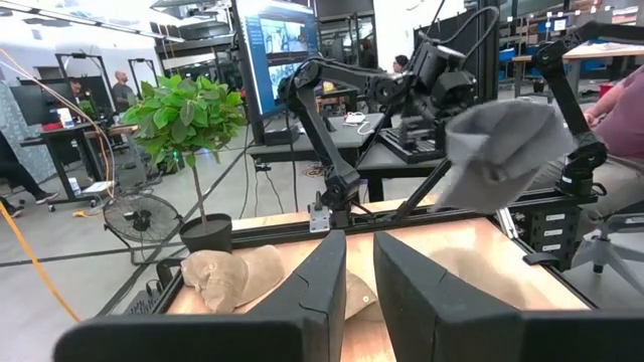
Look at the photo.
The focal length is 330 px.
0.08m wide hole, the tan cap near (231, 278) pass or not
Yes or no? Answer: no
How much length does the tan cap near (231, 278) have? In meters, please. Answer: approximately 0.198m
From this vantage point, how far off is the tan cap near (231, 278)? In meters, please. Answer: approximately 0.604m
